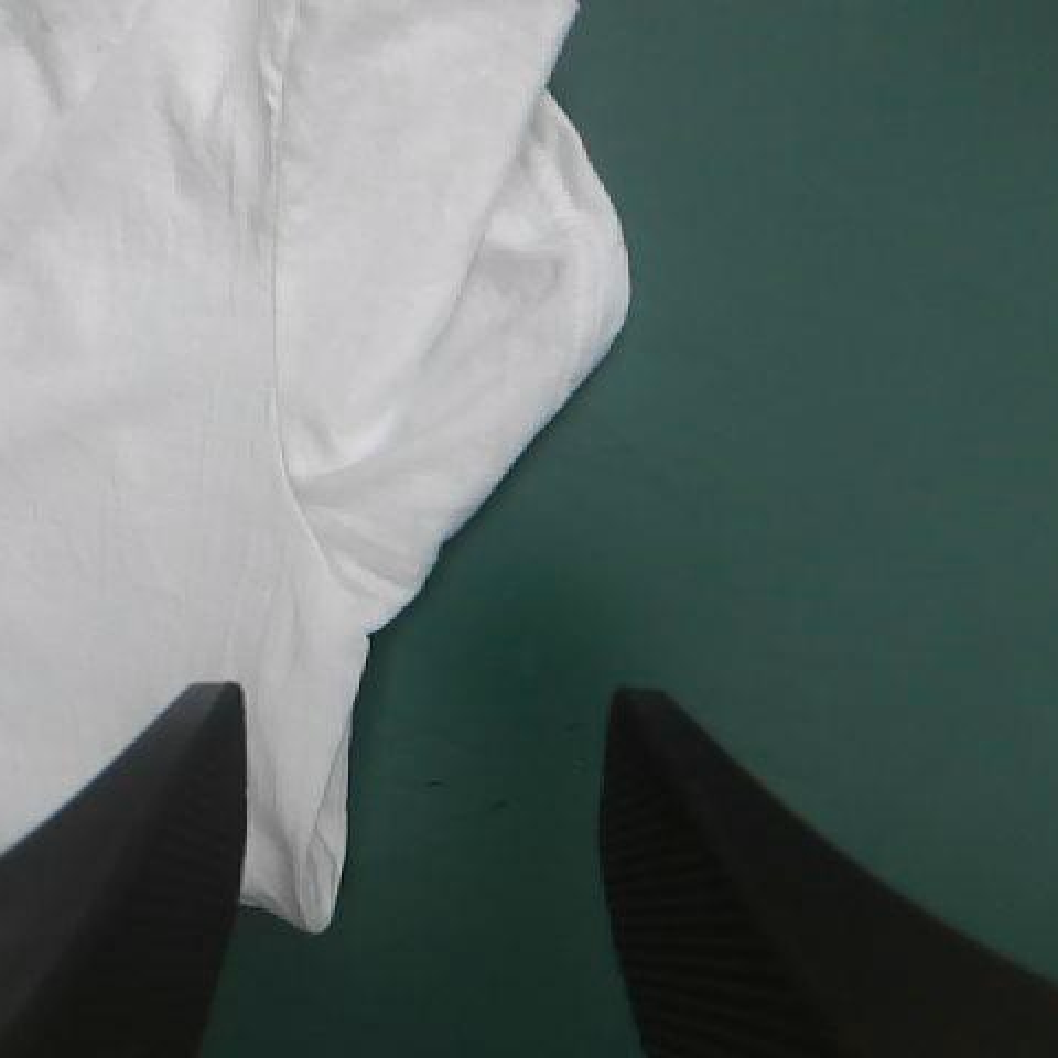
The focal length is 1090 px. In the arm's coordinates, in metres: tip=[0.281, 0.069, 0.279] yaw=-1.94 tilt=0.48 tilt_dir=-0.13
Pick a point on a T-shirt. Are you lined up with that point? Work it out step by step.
T-shirt: at (40, 329)
Spot straight below the gripper: (495, 655)
Gap right in the picture: about -0.139 m
Gap up in the picture: about 0.095 m
Picture right, in the arm's axes = (cos(yaw), sin(yaw)) = (cos(-1.94), sin(-1.94)) = (-0.361, -0.933)
Picture up, in the arm's axes = (-sin(yaw), cos(yaw)) = (0.933, -0.361)
Move = gap right * picture right + gap up * picture up = -0.139 * (-0.361, -0.933) + 0.095 * (0.933, -0.361) = (0.139, 0.095) m
Target = tip + move = (0.281, 0.069) + (0.139, 0.095) = (0.420, 0.164) m
Distance to move = sqrt(0.139^2 + 0.095^2) = 0.168 m
Lined up (within 0.02 m)? 0.168 >= 0.02, so no
